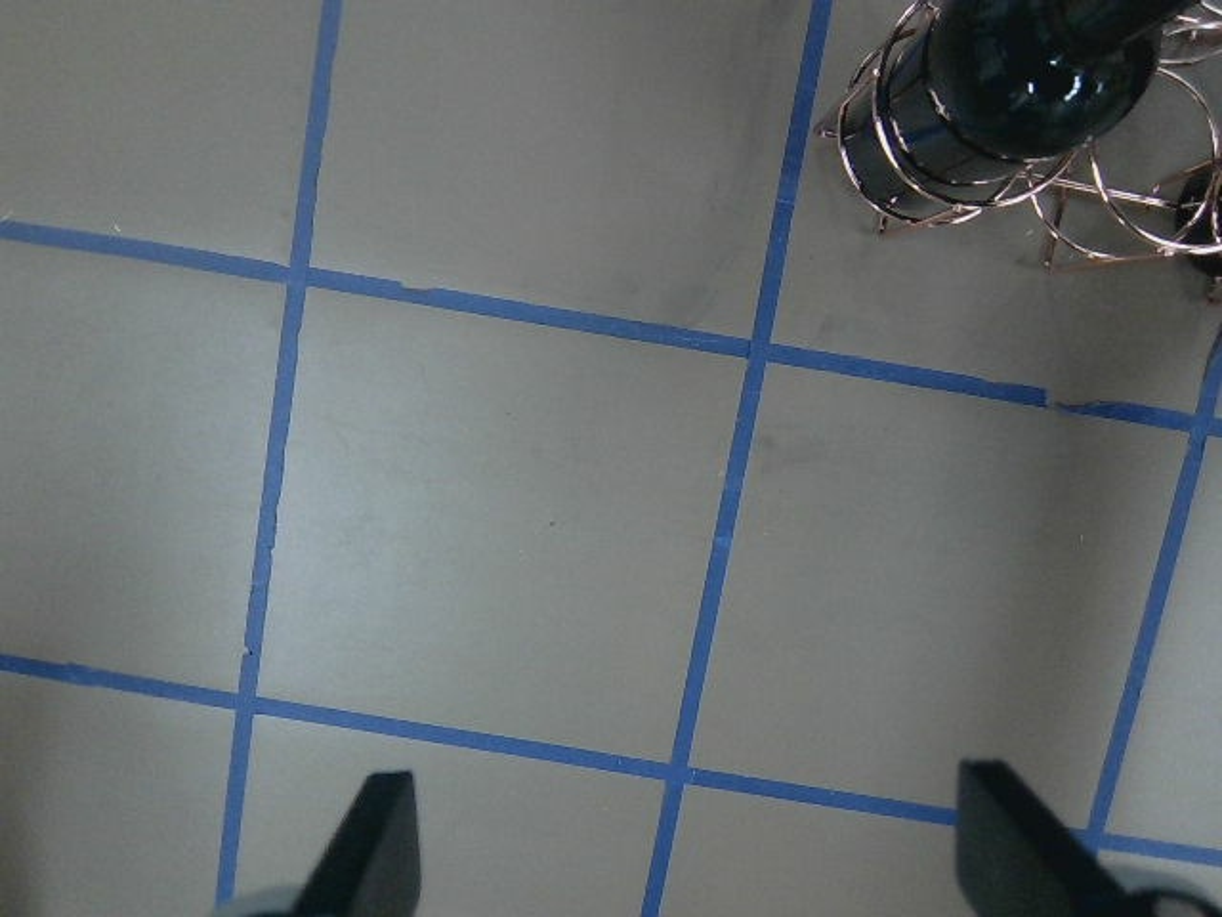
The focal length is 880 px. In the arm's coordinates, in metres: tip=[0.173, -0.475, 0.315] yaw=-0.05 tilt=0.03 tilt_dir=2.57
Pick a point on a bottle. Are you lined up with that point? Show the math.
Bottle: at (1007, 85)
Where the gripper would land: (653, 519)
Gap right in the picture ≈ 0.115 m
Gap up in the picture ≈ 0.168 m
Picture right, in the arm's axes = (cos(yaw), sin(yaw)) = (cos(-0.05), sin(-0.05)) = (0.999, -0.050)
Picture up, in the arm's axes = (-sin(yaw), cos(yaw)) = (0.050, 0.999)
Move = gap right × picture right + gap up × picture up = 0.115 × (0.999, -0.050) + 0.168 × (0.050, 0.999) = (0.123, 0.162) m
Goal = tip + move = (0.173, -0.475) + (0.123, 0.162) = (0.296, -0.313) m
Distance to move = √(0.123² + 0.162²) = 0.203 m
Lined up (within 0.02 m)? 0.203 ≥ 0.02, so no
